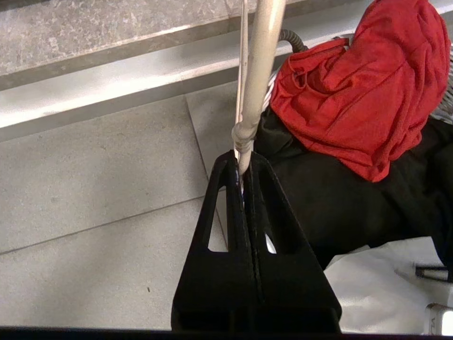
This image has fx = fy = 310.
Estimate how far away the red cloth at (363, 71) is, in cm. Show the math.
Real size ≈ 14.7 cm
Edges: (332, 40), (422, 128)
Apparent size = √((422 − 332)² + (128 − 40)²) = 126 px
Distance from the camera = focal length × real size ÷ apparent size = 310 × 14.7 ÷ 126 = 36.2 cm
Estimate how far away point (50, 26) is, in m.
0.434
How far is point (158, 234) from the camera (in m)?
0.682
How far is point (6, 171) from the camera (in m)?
0.689
